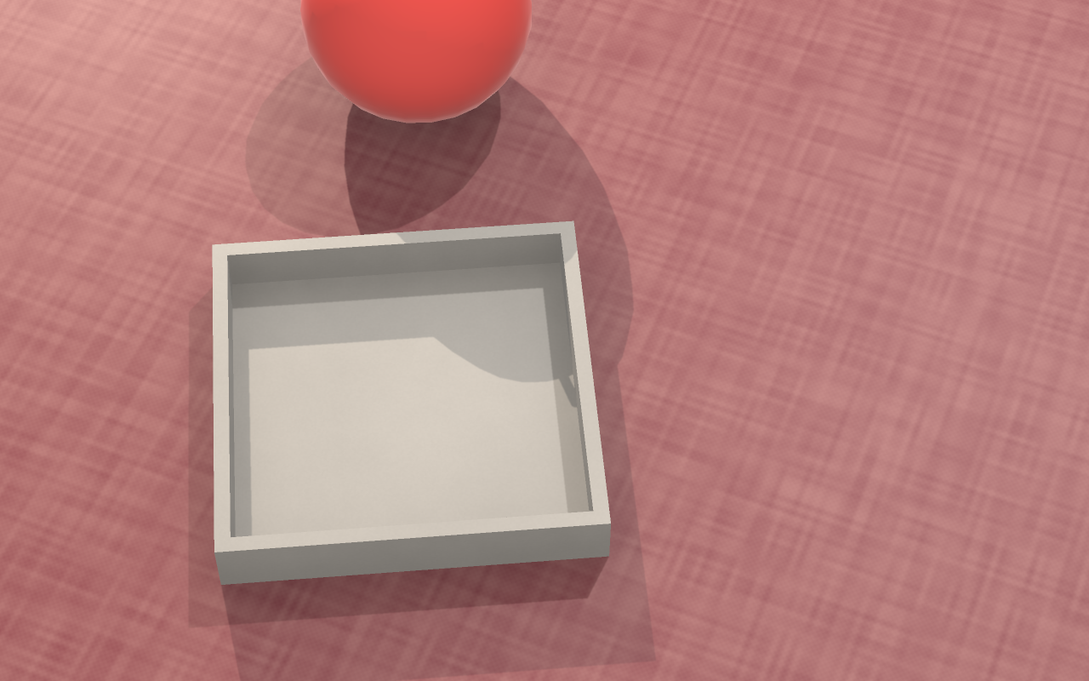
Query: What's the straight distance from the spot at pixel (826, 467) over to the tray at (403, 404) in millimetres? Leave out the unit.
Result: 117
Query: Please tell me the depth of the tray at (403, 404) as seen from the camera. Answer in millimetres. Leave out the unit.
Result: 645
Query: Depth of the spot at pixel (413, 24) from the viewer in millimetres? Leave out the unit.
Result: 661
